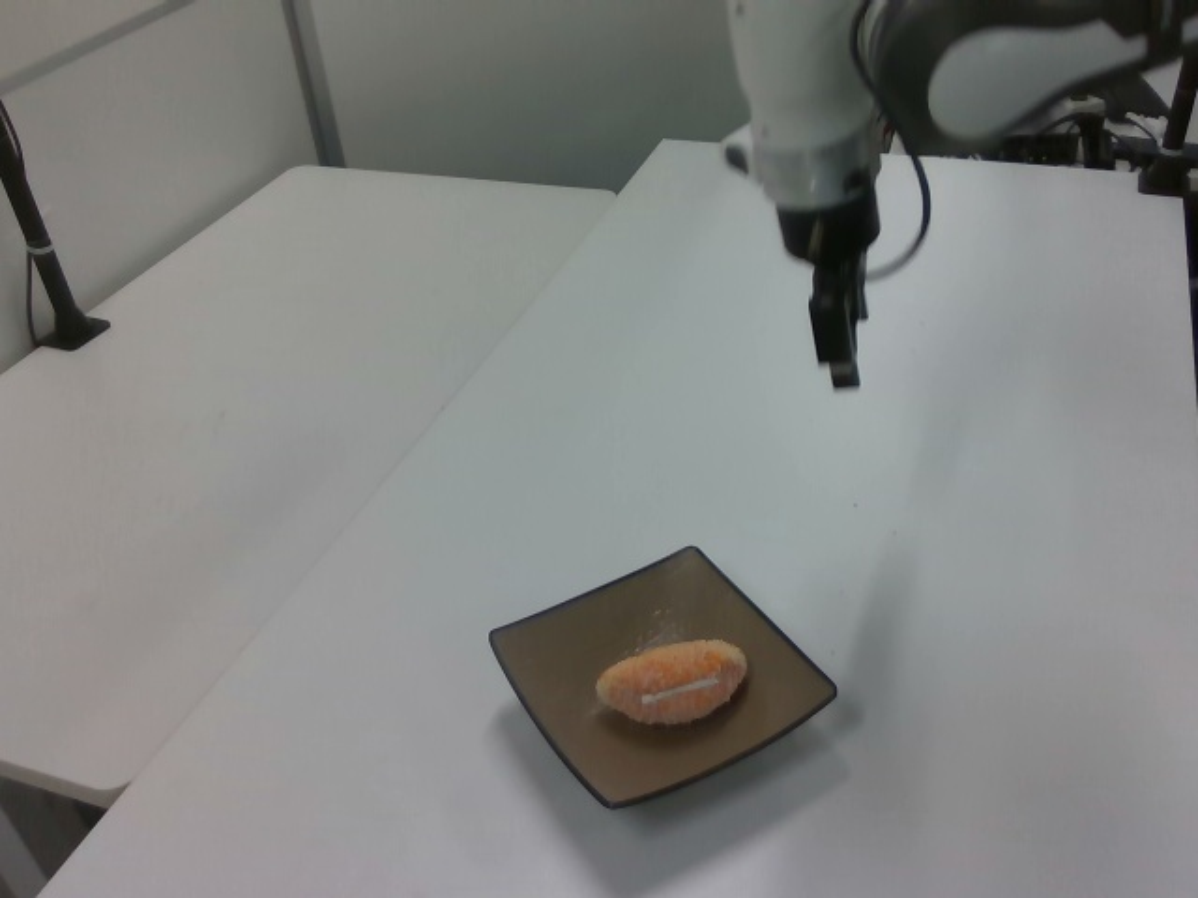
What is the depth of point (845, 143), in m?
0.796
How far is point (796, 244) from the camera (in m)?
0.869
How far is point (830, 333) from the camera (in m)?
0.870
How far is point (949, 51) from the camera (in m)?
0.670
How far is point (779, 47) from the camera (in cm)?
75.0
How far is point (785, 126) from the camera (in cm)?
79.3
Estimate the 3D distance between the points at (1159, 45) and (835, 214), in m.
0.233
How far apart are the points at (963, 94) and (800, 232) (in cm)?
19.6
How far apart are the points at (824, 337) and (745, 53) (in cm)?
22.2
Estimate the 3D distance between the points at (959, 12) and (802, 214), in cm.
20.7
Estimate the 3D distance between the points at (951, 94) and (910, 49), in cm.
3.6
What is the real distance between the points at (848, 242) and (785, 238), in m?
0.051
